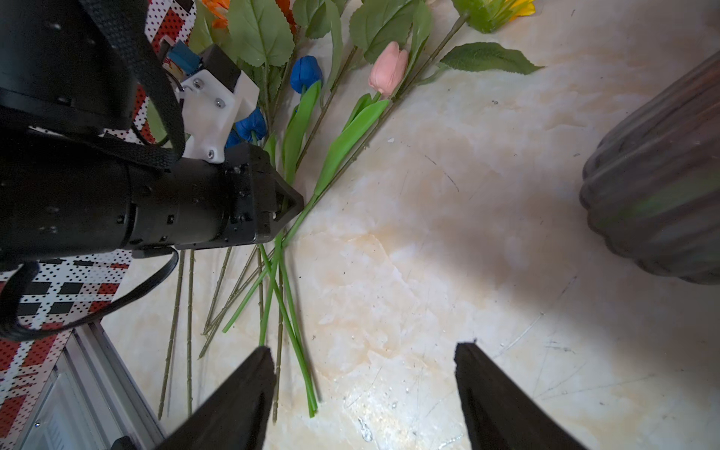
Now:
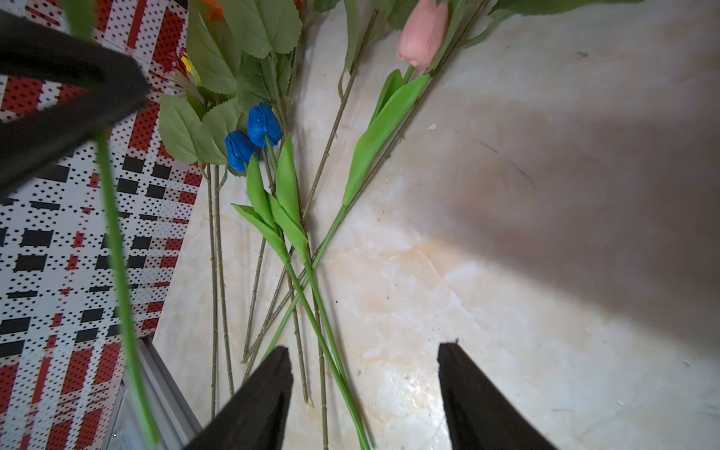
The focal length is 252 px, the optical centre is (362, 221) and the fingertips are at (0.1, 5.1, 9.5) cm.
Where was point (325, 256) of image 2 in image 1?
[293, 238]
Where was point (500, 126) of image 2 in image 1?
[438, 145]
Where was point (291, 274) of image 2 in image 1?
[261, 252]
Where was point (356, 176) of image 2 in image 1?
[328, 171]
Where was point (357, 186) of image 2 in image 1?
[328, 180]
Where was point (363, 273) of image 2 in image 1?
[325, 253]
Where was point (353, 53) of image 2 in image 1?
[335, 75]
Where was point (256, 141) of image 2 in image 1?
[242, 134]
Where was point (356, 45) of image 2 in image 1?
[338, 70]
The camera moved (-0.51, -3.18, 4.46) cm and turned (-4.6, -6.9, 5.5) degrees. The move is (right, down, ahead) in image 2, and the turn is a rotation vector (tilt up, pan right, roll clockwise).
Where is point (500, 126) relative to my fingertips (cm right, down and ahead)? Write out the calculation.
In image 1: (438, 145)
Lens distortion: small
Without the rotation = (438, 145) rotated by (4.6, 6.9, -5.5) degrees = (466, 109)
Disparity in x = 466 - 500 = -34 px
Pixels from centre = 466 - 362 = 104 px
Depth = (focal length * move right - pixels from centre * move ahead) / disparity = (252 * (-0.51) - 104 * 4.46) / (-34) = (-128.52 - 463.84) / (-34) = -592.36 / (-34) = 17.4 cm
Right of the camera: about 9.5 cm
Down from the camera: about -6.1 cm
Offset = (right, down, depth) - fingertips = (9.5, -6.1, 17.4) - (0.1, 5.1, 9.5) = (9.4, -11.2, 7.9) cm
If I closed now, would that point be between the fingertips? no
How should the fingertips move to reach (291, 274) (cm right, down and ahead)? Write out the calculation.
In image 1: (261, 252)
Lens distortion: small
Without the rotation = (261, 252) rotated by (4.6, 6.9, -5.5) degrees = (298, 238)
Disparity in y = 238 - 274 = -36 px
Pixels from centre = 238 - 221 = 17 px
Depth = (focal length * move down - pixels from centre * move ahead) / disparity = (252 * (-3.18) - 17 * 4.46) / (-36) = (-801.36 - 75.82) / (-36) = -877.18 / (-36) = 24.4 cm
Right of the camera: about -6.9 cm
Down from the camera: about 4.8 cm
Offset = (right, down, depth) - fingertips = (-6.9, 4.8, 24.4) - (0.1, 5.1, 9.5) = (-7.0, -0.3, 14.9) cm
If I closed now, would that point be between the fingertips? no
